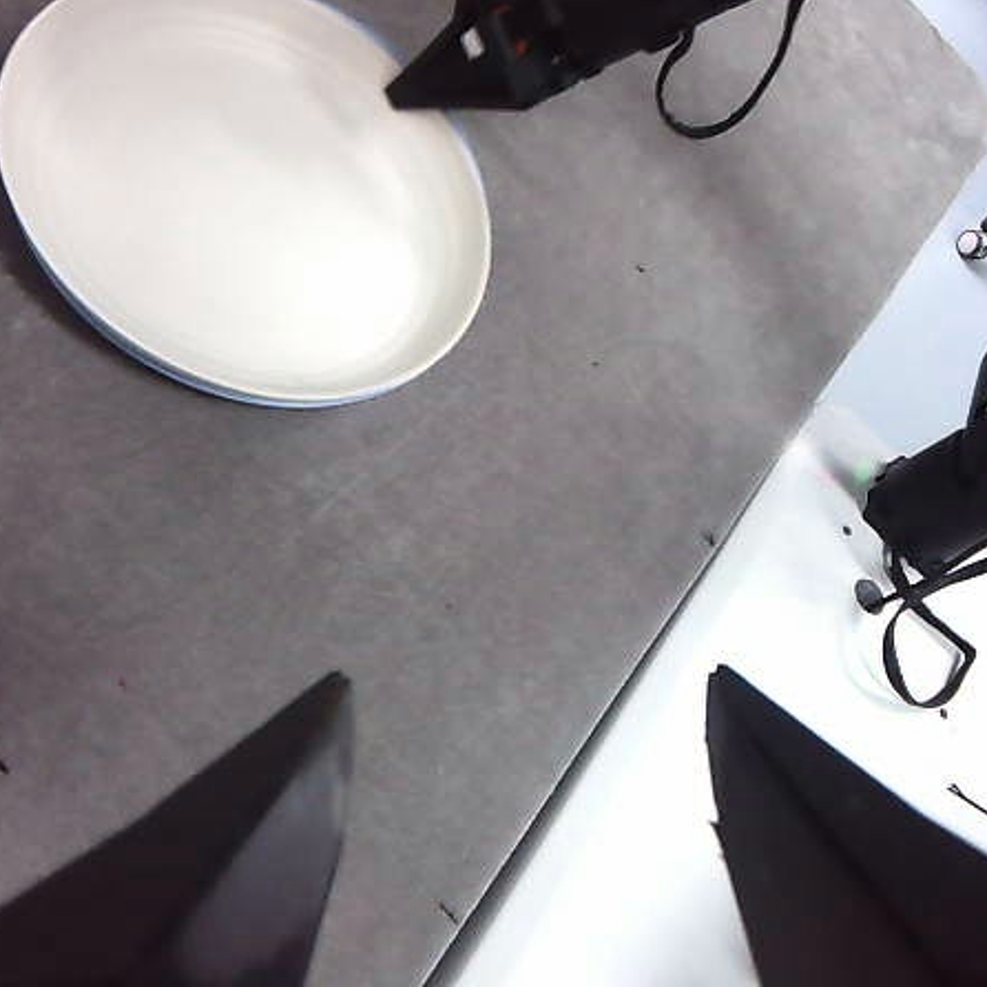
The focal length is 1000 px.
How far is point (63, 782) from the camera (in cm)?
32.1
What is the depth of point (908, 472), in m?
0.544
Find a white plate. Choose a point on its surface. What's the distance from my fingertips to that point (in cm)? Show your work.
Where the fingertips would meet: pixel (540, 698), depth: about 12.3 cm
White plate: pixel (266, 233), depth: about 44.6 cm
Forward = object depth - fingertip depth = 44.6 - 12.3 = 32.3 cm
Right of the fingertips: about -11.9 cm
Down from the fingertips: about -12.9 cm
Total distance = sqrt(forward^2 + right^2 + down^2) = sqrt(32.3^2 + (-11.9)^2 + (-12.9)^2) = 36.8 cm
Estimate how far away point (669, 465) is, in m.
0.513
